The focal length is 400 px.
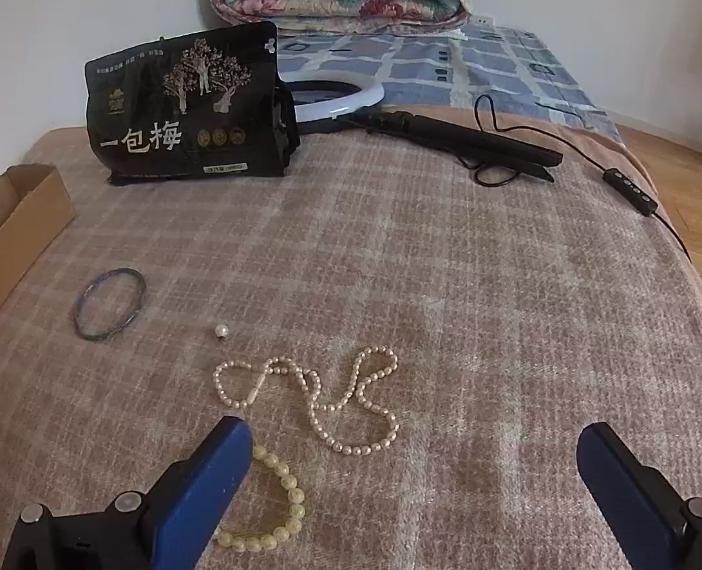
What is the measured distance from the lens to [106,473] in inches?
7.05

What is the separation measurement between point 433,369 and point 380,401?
1.39 inches

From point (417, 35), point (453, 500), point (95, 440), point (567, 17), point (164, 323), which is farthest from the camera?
point (567, 17)

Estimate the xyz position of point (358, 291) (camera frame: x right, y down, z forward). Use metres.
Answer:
(0.005, 0.004, 0.259)

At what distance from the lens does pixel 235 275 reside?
27.8 cm

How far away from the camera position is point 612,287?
0.25 meters

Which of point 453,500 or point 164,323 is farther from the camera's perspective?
point 164,323

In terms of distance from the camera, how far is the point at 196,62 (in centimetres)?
30.7

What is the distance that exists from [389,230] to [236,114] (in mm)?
181

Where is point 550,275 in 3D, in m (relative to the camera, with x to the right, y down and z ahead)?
(0.143, -0.008, 0.259)

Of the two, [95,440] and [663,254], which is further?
[663,254]

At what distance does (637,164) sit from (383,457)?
491 millimetres

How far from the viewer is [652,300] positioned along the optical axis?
23.4 cm

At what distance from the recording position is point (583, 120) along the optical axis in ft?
1.68

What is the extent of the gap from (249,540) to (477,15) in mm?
1597

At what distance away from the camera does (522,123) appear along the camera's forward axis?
17.48 inches

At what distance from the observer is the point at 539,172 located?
34.6 cm
